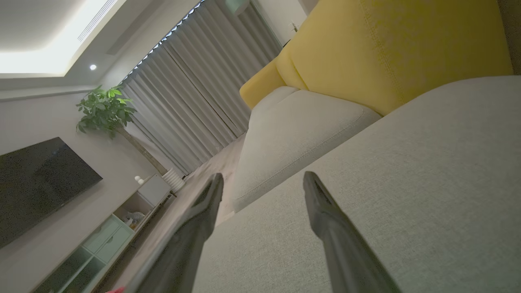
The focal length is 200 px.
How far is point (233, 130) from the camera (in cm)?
375.3
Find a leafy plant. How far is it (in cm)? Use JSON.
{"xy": [104, 107], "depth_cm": 280.0}
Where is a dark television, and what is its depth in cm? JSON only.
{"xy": [37, 183], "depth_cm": 188.6}
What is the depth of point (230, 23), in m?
3.130
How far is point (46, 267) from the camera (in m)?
1.669
